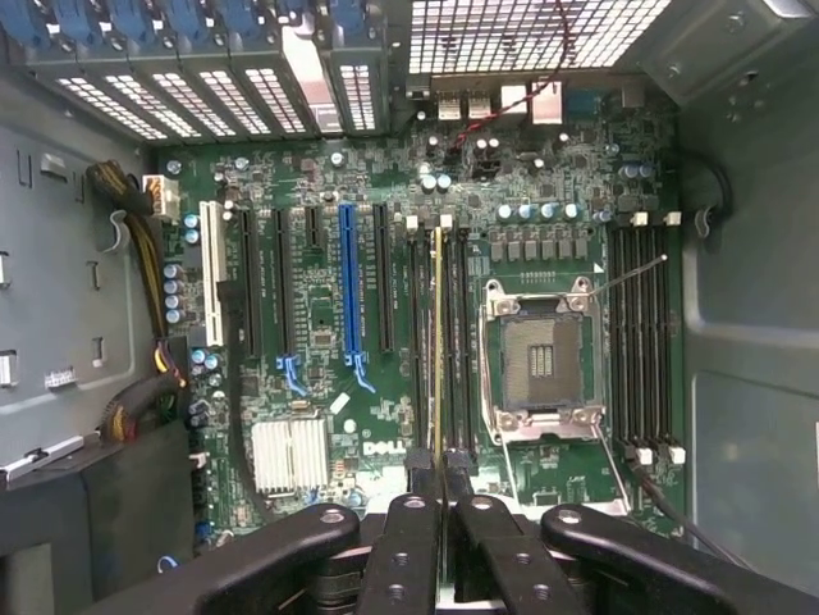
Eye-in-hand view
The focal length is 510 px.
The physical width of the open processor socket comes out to 77 millimeters.
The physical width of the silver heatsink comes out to 45 millimeters.
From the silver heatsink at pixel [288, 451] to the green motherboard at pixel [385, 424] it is 62 millimeters.
